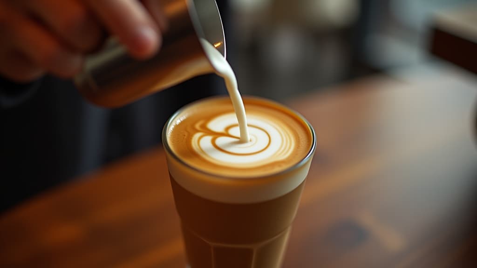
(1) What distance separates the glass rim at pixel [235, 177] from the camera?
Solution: 32.9 centimeters.
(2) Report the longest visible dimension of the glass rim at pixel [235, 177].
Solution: 8.2 centimeters.
